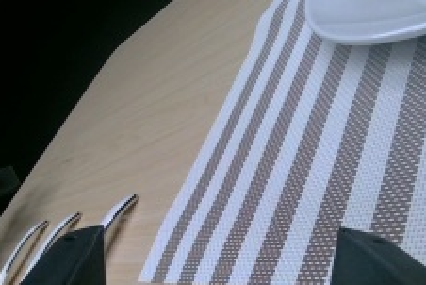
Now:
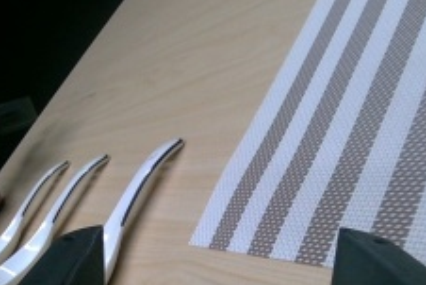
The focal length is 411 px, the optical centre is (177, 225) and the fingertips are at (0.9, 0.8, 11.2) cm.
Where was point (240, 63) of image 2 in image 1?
[182, 128]
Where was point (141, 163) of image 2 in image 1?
[104, 216]
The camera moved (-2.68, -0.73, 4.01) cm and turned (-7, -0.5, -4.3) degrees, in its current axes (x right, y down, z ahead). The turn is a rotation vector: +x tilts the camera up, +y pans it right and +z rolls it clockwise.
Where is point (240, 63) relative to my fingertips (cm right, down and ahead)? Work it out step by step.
In image 1: (182, 128)
Lens distortion: small
Without the rotation = (182, 128) rotated by (7, 0.5, 4.3) degrees = (195, 74)
Shift in x = 195 - 240 = -45 px
Pixels from centre = 195 - 177 = 18 px
Depth = (focal length * move right - pixels from centre * move ahead) / shift = (411 * (-2.68) - 18 * 4.01) / (-45) = (-1101.48 - 72.18) / (-45) = -1173.66 / (-45) = 26.1 cm
Right of the camera ≈ 4.0 cm
Down from the camera ≈ -10.4 cm
Offset = (right, down, depth) - fingertips = (4.0, -10.4, 26.1) - (0.9, 0.8, 11.2) = (3.1, -11.2, 14.9) cm
If I closed now, would that point be between the fingertips? no
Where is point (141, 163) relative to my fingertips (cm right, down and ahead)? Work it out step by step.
In image 1: (104, 216)
Lens distortion: small
Without the rotation = (104, 216) rotated by (7, 0.5, 4.3) degrees = (110, 160)
Shift in x = 110 - 141 = -31 px
Pixels from centre = 110 - 177 = -67 px
Depth = (focal length * move right - pixels from centre * move ahead) / shift = (411 * (-2.68) - (-67) * 4.01) / (-31) = (-1101.48 - (-268.67)) / (-31) = -832.81 / (-31) = 26.9 cm
Right of the camera = (x - centre x) * depth / focal length = (141 - 177) * 26.9 / 411 = -2.4 cm
Down from the camera = (y - centre y) * depth / focal length = (163 - 225) * 26.9 / 411 = -4.1 cm
Offset = (right, down, depth) - fingertips = (-2.4, -4.1, 26.9) - (0.9, 0.8, 11.2) = (-3.3, -4.9, 15.7) cm
If I closed now, would that point be between the fingertips? no
